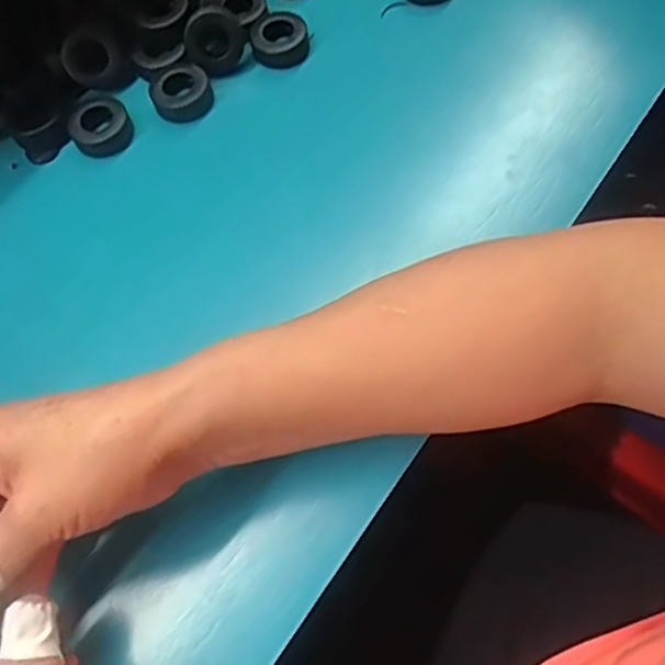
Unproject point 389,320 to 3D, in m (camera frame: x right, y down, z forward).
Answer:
(0.024, -0.005, 0.300)

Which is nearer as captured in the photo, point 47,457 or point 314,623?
point 47,457

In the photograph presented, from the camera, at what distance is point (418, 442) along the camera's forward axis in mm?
339

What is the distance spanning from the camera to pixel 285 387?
294 millimetres

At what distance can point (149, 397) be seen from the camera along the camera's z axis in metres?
0.278

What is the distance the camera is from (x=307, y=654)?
54.0cm

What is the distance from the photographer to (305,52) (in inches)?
19.50

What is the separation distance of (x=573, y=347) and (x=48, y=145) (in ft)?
1.159

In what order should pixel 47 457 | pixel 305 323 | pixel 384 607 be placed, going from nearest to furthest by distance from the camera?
pixel 47 457 < pixel 305 323 < pixel 384 607

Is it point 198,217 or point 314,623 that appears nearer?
point 198,217

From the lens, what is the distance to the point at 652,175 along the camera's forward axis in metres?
0.741

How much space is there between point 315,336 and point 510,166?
204 millimetres

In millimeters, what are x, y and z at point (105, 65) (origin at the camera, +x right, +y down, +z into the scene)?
(-153, -181, 478)

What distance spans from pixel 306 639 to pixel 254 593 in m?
0.249

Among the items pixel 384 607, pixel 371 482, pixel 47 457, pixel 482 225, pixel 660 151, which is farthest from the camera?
pixel 660 151

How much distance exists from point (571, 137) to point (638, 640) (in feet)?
0.953

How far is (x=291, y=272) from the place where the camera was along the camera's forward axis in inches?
17.37

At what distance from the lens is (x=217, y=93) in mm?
486

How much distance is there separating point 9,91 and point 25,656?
354 mm

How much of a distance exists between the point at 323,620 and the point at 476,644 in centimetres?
11.7

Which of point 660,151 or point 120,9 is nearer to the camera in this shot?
point 120,9

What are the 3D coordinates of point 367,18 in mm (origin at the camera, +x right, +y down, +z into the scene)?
(25, -228, 512)

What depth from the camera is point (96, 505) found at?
27.3 centimetres
